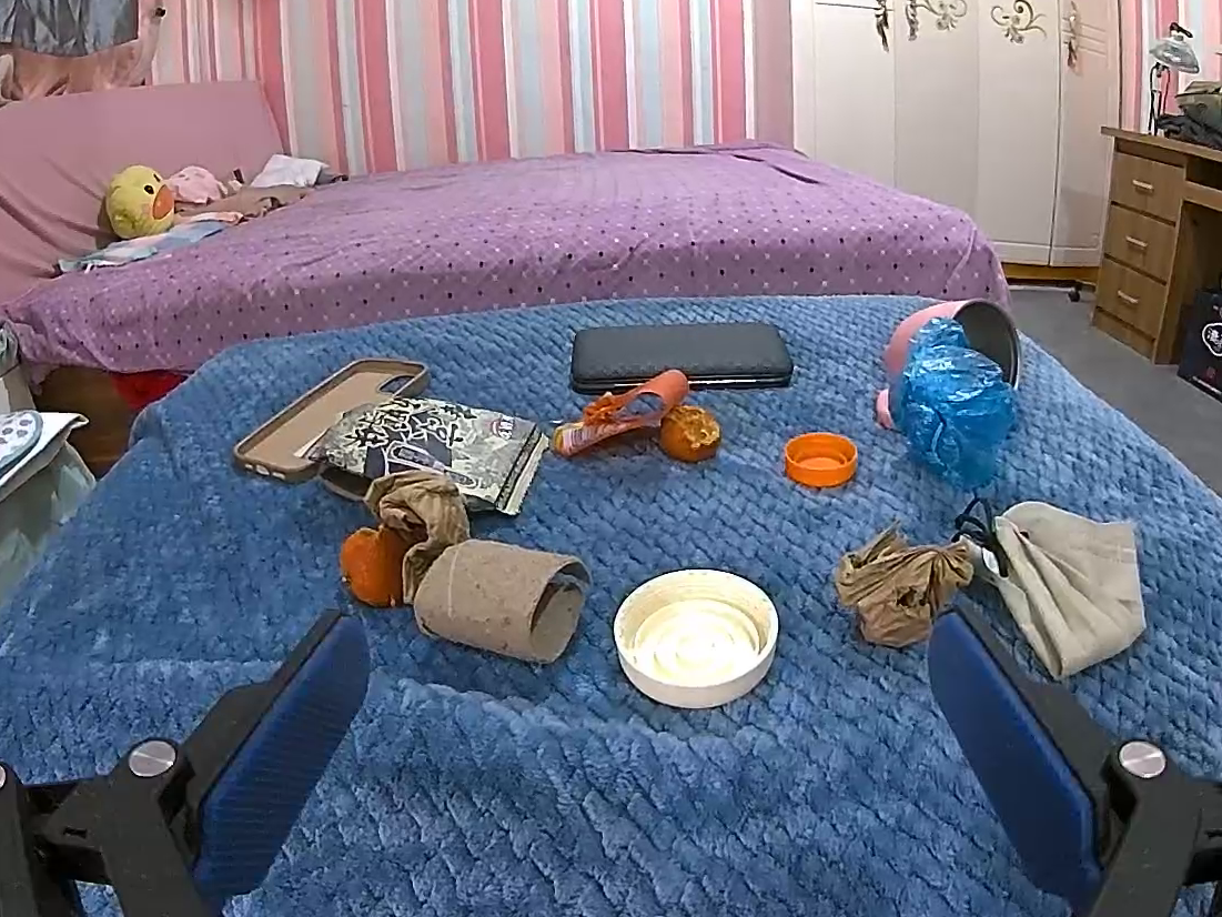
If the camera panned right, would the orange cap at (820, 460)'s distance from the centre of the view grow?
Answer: no
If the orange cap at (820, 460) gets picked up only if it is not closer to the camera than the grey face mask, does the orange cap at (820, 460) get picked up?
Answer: yes
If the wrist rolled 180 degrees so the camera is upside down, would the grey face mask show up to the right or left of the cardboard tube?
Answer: left
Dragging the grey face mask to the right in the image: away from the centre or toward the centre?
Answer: away from the centre
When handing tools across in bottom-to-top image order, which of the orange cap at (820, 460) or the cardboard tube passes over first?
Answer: the cardboard tube
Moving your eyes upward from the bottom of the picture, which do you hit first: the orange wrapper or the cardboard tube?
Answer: the cardboard tube
